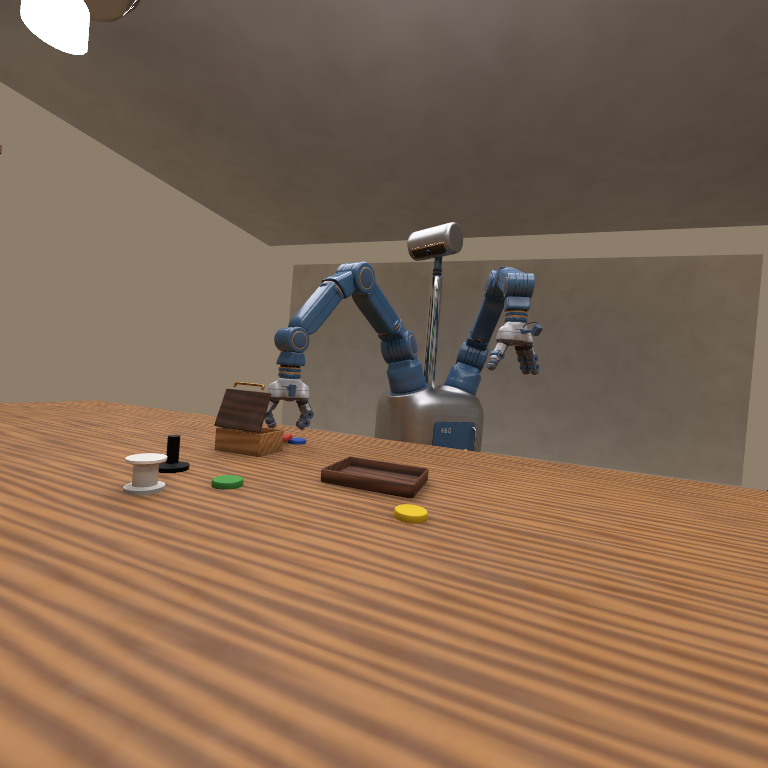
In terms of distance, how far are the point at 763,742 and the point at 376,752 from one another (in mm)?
225

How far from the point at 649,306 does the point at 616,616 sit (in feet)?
21.50

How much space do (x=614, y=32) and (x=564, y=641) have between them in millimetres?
3160

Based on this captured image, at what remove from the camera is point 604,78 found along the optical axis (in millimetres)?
2454

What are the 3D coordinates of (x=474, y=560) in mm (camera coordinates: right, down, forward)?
(100, 194, 403)

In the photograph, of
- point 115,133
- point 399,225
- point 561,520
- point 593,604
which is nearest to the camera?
point 593,604

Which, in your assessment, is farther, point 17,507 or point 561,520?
point 561,520

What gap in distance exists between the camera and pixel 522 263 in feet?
19.88

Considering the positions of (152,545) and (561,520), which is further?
(561,520)

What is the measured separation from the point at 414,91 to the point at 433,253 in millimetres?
2071

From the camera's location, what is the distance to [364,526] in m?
0.47

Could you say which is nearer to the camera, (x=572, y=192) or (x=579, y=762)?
(x=579, y=762)

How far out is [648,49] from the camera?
222.6cm

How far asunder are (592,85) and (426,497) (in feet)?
10.64

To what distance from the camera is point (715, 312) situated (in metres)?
5.24

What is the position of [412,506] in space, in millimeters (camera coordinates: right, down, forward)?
(41, 178, 532)

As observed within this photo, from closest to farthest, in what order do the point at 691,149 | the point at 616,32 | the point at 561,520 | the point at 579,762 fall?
the point at 579,762
the point at 561,520
the point at 616,32
the point at 691,149

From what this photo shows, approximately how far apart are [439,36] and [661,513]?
286.9 cm

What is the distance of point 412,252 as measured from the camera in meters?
1.48

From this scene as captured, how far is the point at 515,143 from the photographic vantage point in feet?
10.41

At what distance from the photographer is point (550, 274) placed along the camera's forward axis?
5.92m

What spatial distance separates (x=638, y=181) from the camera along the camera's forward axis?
3.58m

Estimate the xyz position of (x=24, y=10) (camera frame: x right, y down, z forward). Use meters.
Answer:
(-0.807, -0.838, 0.821)
